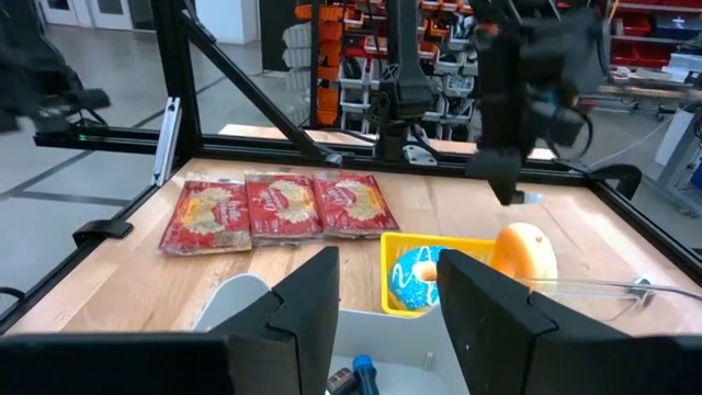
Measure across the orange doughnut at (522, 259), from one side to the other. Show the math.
Real span ≈ 4.8 cm
Edges: (523, 223), (523, 277)
Apparent span = 277 - 223 = 54 px
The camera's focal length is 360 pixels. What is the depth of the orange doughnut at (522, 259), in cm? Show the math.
Depth = focal length * real span / apparent span = 360 * 4.8 / 54 = 32.0 cm
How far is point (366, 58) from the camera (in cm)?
205.6
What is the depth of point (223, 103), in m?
3.236
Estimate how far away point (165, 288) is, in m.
0.361
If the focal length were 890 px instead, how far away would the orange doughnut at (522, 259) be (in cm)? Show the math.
Depth = focal length * real span / apparent span = 890 * 4.8 / 54 = 79.1 cm
